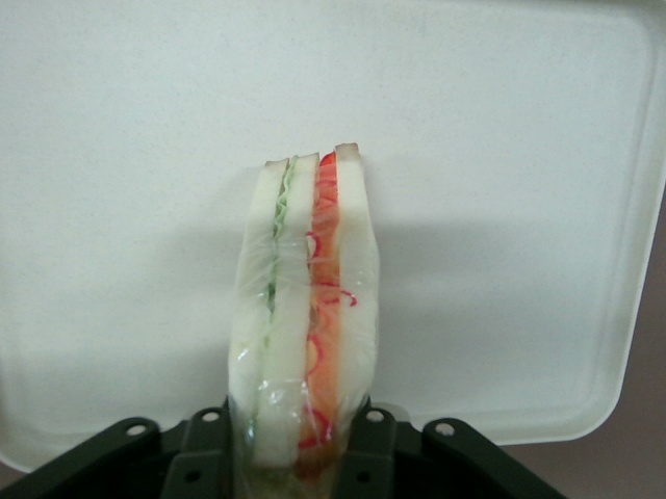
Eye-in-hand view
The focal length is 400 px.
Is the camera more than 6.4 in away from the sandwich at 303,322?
Nope.
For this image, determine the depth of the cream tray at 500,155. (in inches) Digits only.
8.5
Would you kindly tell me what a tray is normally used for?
Holding or carrying items.
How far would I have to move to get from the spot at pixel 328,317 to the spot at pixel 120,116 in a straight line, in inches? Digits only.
5.9
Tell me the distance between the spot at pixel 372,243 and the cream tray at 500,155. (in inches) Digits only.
4.4
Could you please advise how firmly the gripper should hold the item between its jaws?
Gently, to avoid squashing it.
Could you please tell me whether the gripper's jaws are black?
Yes, they are black.
